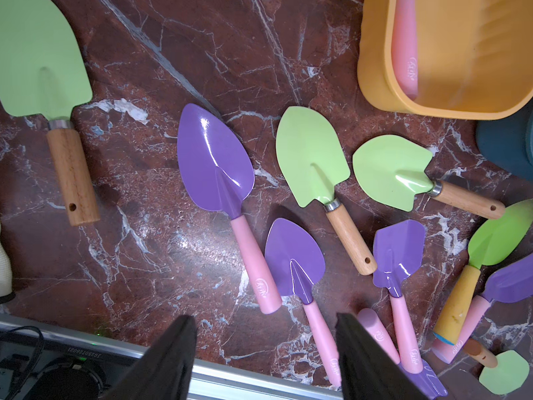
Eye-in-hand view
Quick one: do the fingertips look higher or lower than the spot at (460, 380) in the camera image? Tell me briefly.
The fingertips are higher in the camera image.
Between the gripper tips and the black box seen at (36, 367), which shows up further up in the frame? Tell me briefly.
In the frame, the gripper tips appear further up.
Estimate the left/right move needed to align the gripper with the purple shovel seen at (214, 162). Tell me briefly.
Looks like 51 millimeters to the left.
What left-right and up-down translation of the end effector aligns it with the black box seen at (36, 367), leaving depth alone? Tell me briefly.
About 243 millimeters to the left and 169 millimeters down.
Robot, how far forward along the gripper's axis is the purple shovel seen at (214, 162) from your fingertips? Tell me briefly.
157 millimeters from the fingertips.
